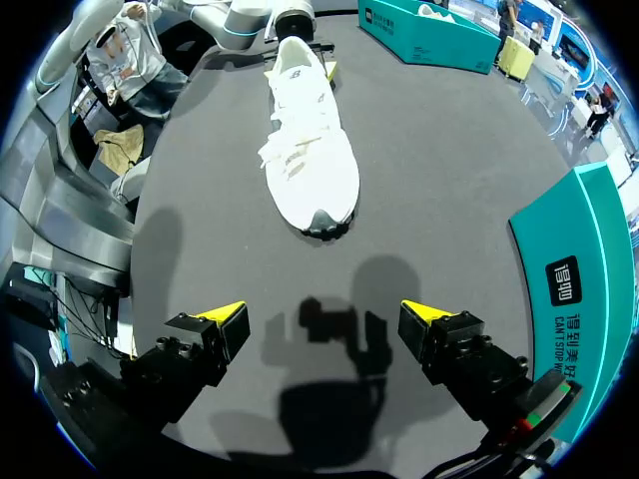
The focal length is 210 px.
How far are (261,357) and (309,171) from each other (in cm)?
20.8

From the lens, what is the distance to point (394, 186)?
249mm

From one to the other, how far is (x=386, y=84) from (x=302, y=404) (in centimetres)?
51.8

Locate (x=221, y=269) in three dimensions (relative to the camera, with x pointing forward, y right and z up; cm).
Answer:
(23.6, -12.7, -5.0)

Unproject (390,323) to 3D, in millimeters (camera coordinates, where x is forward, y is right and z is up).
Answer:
(196, 70, -98)

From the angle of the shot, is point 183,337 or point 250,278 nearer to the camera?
point 183,337

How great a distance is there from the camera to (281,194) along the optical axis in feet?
0.693

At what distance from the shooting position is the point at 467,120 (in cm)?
27.9

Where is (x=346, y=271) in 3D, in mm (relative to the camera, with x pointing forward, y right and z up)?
(221, 24, -45)

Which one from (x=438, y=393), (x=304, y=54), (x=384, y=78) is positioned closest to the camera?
(x=438, y=393)

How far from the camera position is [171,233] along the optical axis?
0.864 ft

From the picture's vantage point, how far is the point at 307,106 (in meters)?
0.214

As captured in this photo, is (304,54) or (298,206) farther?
(304,54)

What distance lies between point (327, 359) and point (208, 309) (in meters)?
0.155

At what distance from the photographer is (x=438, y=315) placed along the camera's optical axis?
8.2 centimetres

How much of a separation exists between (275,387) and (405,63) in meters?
0.643

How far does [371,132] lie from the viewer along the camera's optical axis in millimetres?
283

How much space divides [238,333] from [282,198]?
14.4cm

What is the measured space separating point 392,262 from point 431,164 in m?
0.151

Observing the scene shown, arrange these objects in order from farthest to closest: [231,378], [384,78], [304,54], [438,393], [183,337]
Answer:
[384,78], [304,54], [231,378], [438,393], [183,337]

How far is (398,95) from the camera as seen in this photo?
1.017 feet

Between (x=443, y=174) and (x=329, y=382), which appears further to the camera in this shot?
(x=443, y=174)

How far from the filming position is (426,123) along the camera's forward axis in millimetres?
281
